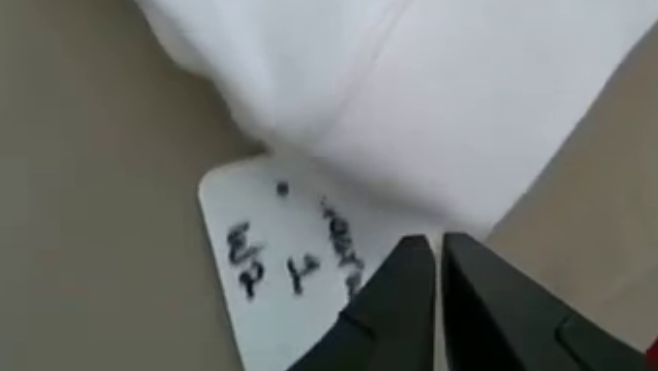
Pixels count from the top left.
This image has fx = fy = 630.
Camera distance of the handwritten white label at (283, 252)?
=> about 11.5 centimetres
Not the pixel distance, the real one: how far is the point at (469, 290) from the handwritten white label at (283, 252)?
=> about 4.4 centimetres
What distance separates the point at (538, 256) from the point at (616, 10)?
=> about 5.7 centimetres
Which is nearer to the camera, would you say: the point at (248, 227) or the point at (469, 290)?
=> the point at (469, 290)
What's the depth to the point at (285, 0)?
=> about 9.5 centimetres
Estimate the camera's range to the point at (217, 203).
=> about 11.0 centimetres
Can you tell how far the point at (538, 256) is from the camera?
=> about 14.1 centimetres
